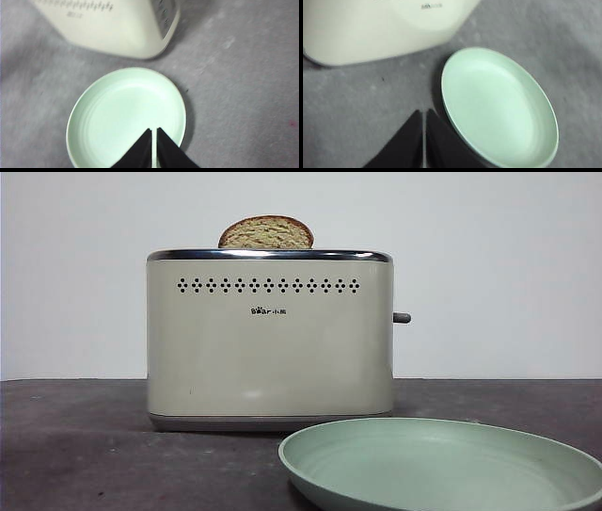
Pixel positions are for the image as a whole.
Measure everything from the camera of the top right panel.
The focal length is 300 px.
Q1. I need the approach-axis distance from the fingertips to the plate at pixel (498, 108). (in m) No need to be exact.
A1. roughly 0.30 metres

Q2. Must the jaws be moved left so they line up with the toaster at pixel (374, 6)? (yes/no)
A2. yes

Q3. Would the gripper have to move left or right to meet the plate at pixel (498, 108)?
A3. right

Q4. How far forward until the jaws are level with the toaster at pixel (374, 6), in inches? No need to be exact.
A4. roughly 8 inches

